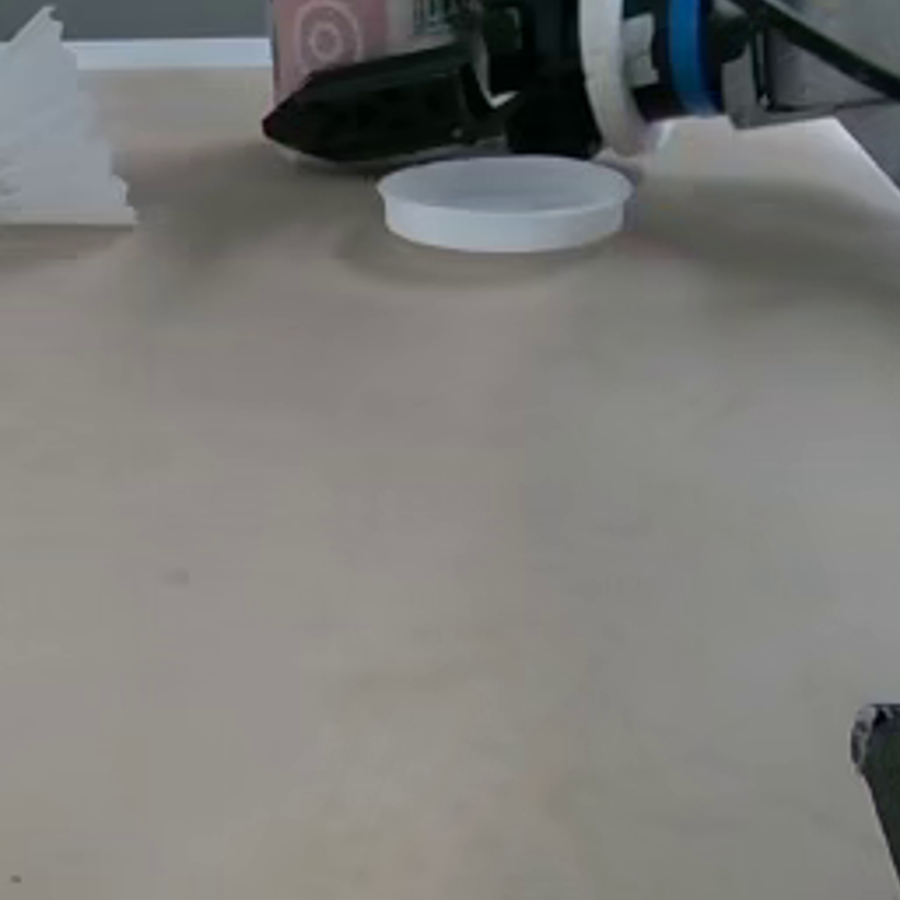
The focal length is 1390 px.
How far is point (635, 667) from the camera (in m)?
0.198
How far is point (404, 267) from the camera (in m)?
0.363
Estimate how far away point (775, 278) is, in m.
0.344
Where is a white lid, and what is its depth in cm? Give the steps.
Location: (492, 204)
Opposite edges: (386, 204), (625, 204)
Apparent span = 625 - 386 = 239 px
True span ≈ 6.5 cm
Depth = focal length · true span / apparent span = 1390 · 6.5 / 239 = 37.8 cm
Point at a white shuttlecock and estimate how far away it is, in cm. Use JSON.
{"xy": [8, 152], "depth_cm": 39.5}
